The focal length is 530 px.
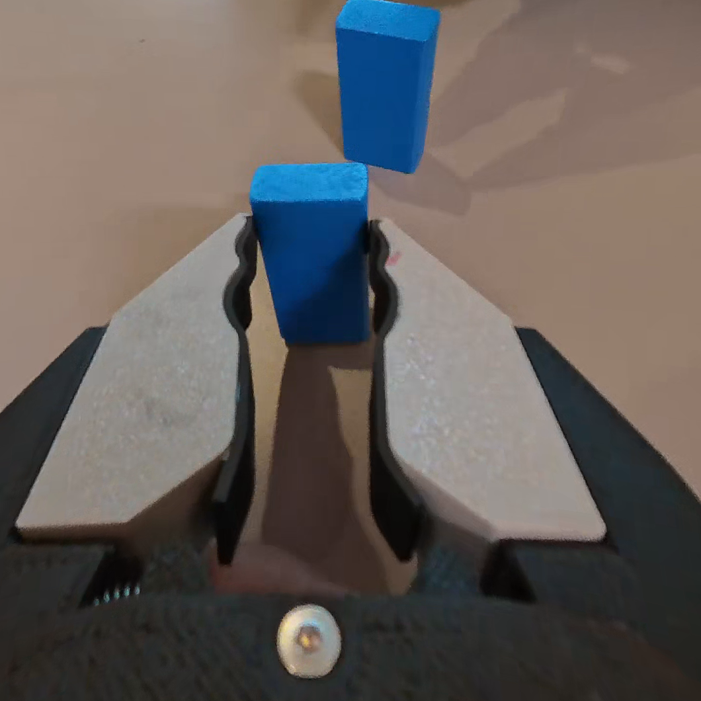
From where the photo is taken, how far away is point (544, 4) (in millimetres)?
227

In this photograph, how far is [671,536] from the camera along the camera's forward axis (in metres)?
0.070

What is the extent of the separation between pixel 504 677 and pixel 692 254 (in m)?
0.175

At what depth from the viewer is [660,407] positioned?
0.169m

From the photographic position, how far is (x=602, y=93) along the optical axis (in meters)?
0.208

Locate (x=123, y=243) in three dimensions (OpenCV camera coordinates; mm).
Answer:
(-89, -43, 196)

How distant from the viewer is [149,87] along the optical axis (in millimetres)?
223

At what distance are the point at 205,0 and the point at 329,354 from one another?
0.200m

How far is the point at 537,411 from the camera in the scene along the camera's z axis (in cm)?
8.3

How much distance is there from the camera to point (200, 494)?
71 millimetres

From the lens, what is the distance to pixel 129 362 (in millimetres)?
86

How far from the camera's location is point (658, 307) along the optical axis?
0.585 ft

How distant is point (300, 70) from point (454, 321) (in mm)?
178

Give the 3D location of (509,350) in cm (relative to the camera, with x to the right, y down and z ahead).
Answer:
(2.6, -0.1, 9.3)

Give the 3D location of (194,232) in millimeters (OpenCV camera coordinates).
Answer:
(-61, -47, 196)
